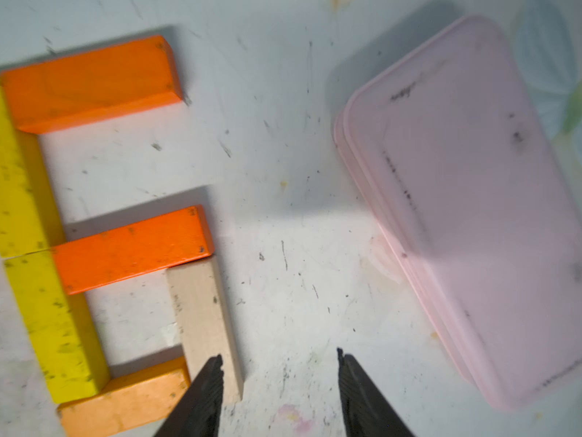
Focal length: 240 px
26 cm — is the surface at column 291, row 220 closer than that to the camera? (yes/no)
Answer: Yes.
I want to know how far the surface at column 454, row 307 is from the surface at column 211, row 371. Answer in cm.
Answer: Taking depth into account, the surface at column 454, row 307 and the surface at column 211, row 371 are 13.2 cm apart.
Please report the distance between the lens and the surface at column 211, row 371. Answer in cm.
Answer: The surface at column 211, row 371 sits 8.0 cm from the camera.
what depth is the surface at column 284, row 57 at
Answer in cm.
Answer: The surface at column 284, row 57 is at a depth of 15.1 cm.
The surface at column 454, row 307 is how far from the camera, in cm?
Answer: Seen from the camera, the surface at column 454, row 307 lies at a depth of 14.2 cm.
